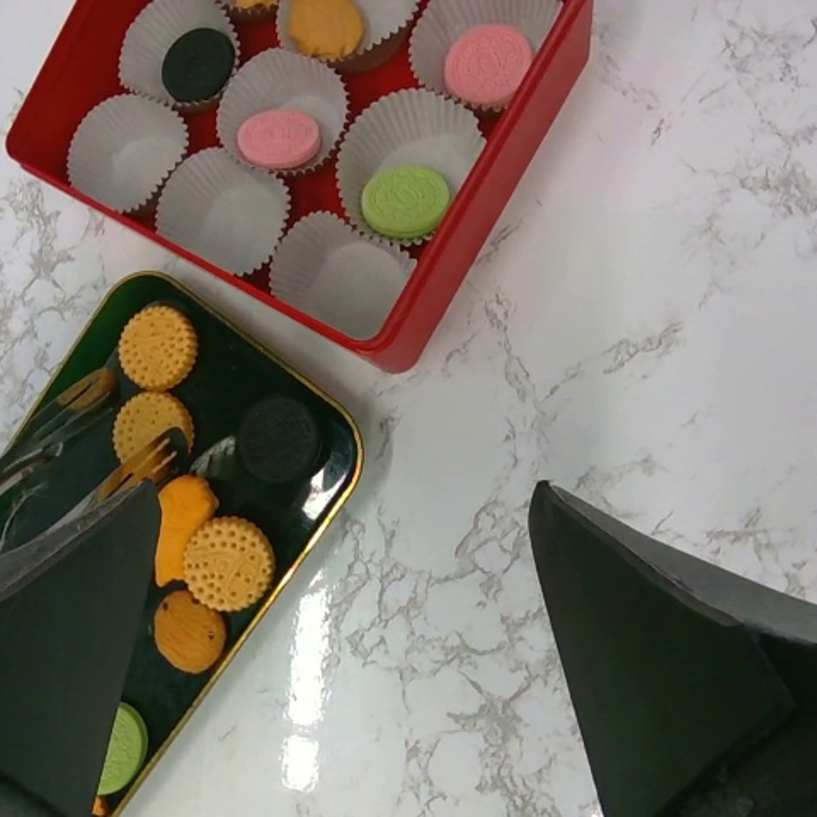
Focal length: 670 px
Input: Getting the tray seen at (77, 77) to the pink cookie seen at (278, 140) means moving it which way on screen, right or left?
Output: right
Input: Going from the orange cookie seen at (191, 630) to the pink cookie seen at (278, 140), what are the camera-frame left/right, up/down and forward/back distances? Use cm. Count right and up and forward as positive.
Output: [4.5, 26.1, 0.6]
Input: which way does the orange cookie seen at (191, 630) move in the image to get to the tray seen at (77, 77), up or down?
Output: up
